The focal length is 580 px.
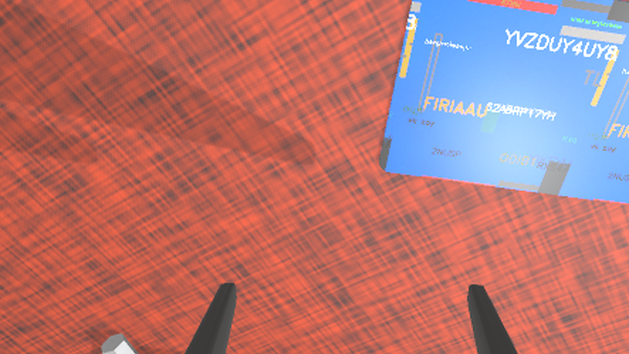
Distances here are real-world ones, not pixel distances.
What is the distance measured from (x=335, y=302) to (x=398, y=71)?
8.2 centimetres

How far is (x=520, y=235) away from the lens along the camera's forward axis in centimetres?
17.0

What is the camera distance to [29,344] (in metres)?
0.208

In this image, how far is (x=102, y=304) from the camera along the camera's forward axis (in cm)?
19.6

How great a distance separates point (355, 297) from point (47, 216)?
98 millimetres

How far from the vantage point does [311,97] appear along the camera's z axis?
5.96 inches

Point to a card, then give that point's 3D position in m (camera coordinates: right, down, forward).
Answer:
(560, 90), at (0.063, -0.022, 0.145)

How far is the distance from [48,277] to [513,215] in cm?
14.8

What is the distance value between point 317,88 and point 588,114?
0.233 ft

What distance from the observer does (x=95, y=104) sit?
157 millimetres

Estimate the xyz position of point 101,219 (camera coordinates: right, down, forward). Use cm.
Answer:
(-6.4, 1.3, 17.7)

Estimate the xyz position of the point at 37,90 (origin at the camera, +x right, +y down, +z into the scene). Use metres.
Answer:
(-0.072, -0.022, 0.156)

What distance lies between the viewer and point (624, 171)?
0.156 m

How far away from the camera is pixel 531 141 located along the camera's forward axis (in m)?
0.153

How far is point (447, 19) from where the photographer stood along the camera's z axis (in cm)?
13.8
